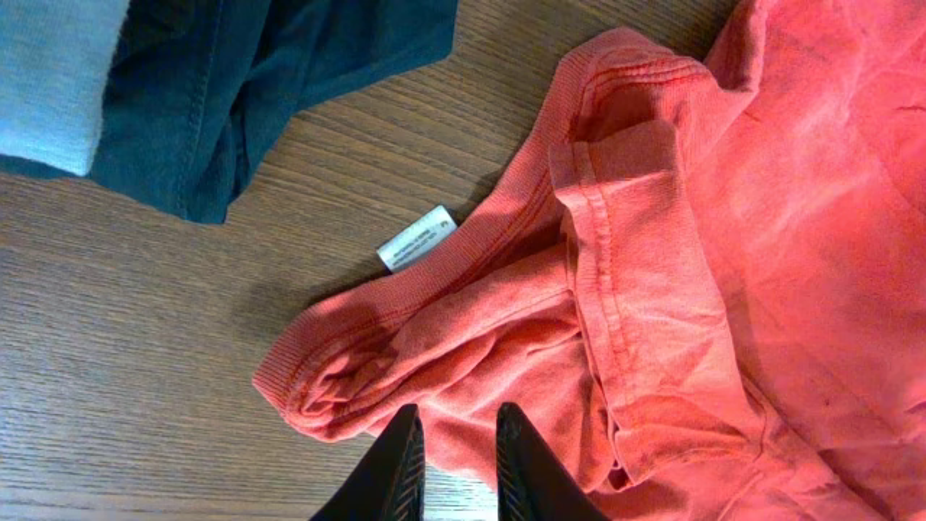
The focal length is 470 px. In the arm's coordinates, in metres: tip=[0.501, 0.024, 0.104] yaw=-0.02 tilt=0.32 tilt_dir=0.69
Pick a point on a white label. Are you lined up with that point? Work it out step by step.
White label: at (417, 238)
Going straight down, the gripper lands at: (402, 281)
Offset right in the picture ~ 0.008 m
Offset up in the picture ~ 0.016 m
Picture right, in the arm's axes = (cos(yaw), sin(yaw)) = (cos(-0.02), sin(-0.02)) = (1.000, -0.020)
Picture up, in the arm's axes = (-sin(yaw), cos(yaw)) = (0.020, 1.000)
Move = offset right * picture right + offset up * picture up = 0.008 * (1.000, -0.020) + 0.016 * (0.020, 1.000) = (0.008, 0.016) m
Goal = tip + move = (0.501, 0.024) + (0.008, 0.016) = (0.509, 0.040) m
Length of the move = sqrt(0.008**2 + 0.016**2) = 0.018 m
Lined up (within 0.02 m)? 0.018 < 0.02, so yes
